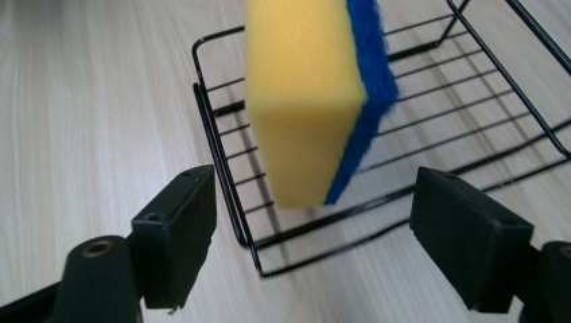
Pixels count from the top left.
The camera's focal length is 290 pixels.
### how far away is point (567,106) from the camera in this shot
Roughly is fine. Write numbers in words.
twenty-two centimetres

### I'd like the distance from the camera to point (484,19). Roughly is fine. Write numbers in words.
twenty-six centimetres

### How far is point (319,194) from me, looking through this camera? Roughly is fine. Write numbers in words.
fourteen centimetres

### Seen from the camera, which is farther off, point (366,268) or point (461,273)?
point (366,268)

